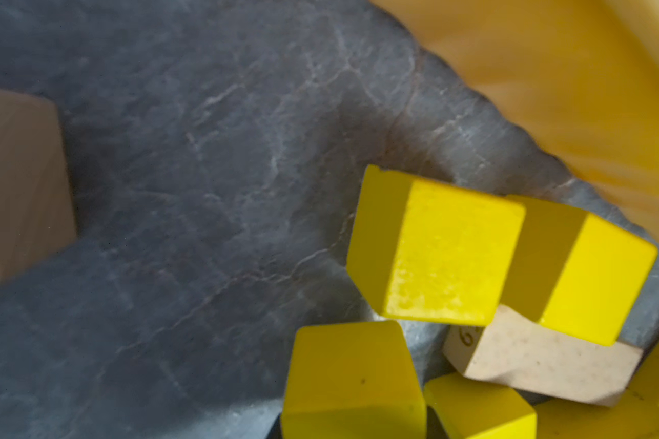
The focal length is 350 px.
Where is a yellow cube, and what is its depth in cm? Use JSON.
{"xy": [349, 384], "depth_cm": 7.5}
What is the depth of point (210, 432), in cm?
10.3
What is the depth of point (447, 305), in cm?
7.9
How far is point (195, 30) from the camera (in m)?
0.08
